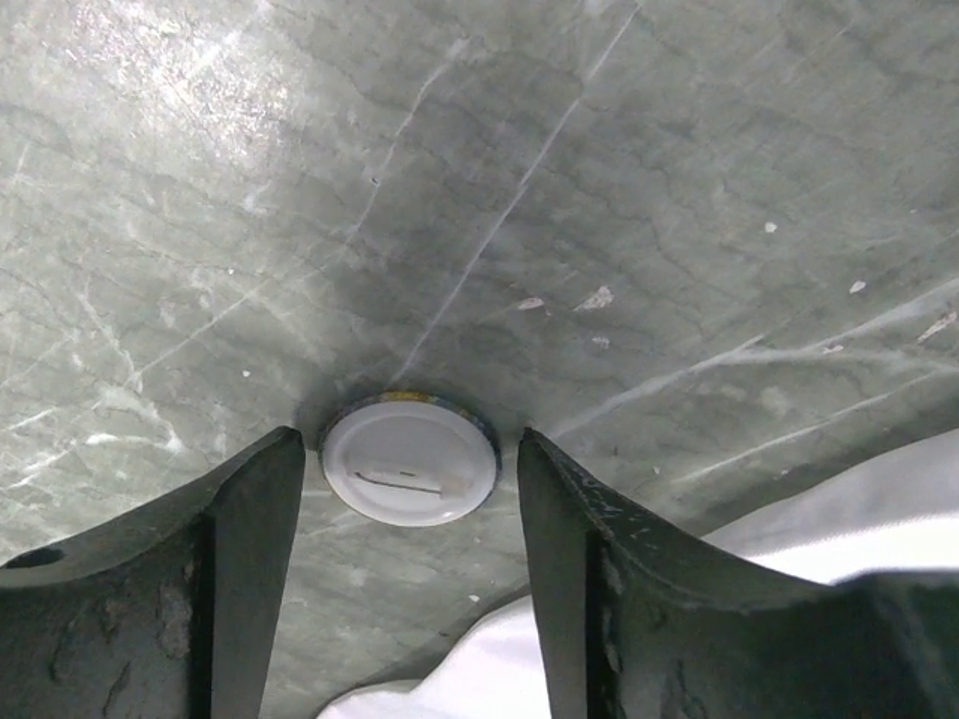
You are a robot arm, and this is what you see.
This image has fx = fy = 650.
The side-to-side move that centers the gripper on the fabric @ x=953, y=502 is 9.9 cm to the right.
